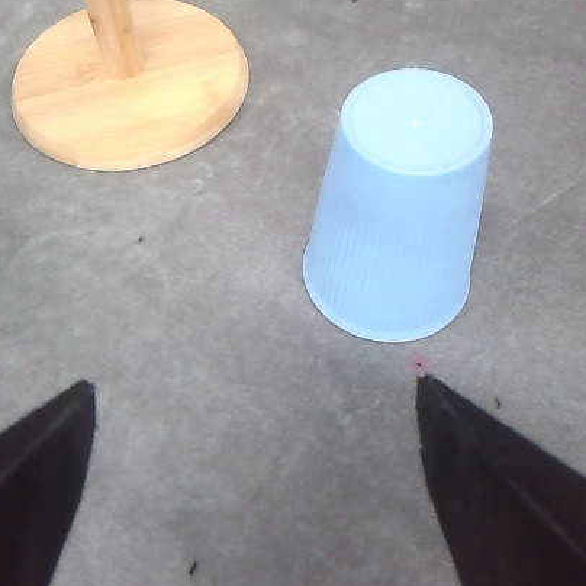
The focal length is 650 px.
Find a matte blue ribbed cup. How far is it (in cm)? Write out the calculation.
Pixel: (389, 253)
Opposite edges: (370, 339), (436, 71)
Size in pixels = sqrt((436 - 370)^2 + (339 - 71)^2) = 276 px
Real size: about 12.5 cm
Depth = focal length * real size / size in pixels = 650 * 12.5 / 276 = 29.4 cm
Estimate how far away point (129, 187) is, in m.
0.376
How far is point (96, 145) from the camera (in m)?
0.382
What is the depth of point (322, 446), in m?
0.287
